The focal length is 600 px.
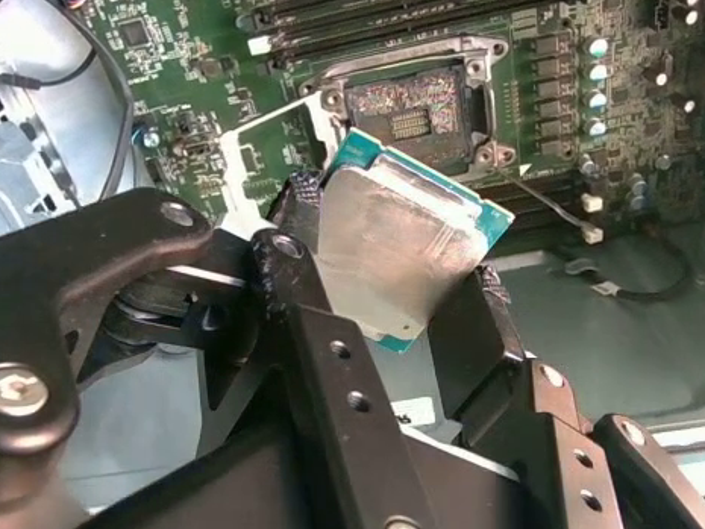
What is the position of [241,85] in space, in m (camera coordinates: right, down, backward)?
(-0.055, -0.089, -0.303)

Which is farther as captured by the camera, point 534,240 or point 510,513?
point 534,240

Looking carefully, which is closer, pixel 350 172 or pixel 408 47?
pixel 350 172

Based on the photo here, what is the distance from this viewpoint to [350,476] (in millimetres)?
65

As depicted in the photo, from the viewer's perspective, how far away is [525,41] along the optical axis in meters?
0.290

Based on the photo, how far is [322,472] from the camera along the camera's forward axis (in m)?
0.068

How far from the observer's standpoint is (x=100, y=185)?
347 millimetres

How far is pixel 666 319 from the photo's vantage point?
0.291 metres

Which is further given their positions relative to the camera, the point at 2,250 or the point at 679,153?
the point at 679,153

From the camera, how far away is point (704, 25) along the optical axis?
11.05 inches

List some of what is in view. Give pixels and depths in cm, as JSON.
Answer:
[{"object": "cpu", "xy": [396, 246], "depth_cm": 14.5}]

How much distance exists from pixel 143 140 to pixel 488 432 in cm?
26.5

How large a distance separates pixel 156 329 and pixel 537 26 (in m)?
0.253

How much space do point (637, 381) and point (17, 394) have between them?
26.3 centimetres

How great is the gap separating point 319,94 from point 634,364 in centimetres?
19.6

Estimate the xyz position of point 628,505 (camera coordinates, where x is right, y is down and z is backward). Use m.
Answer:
(0.047, 0.041, -0.101)

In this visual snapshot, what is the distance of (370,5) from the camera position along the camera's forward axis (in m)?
0.279

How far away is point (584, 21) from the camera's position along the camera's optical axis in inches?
11.21
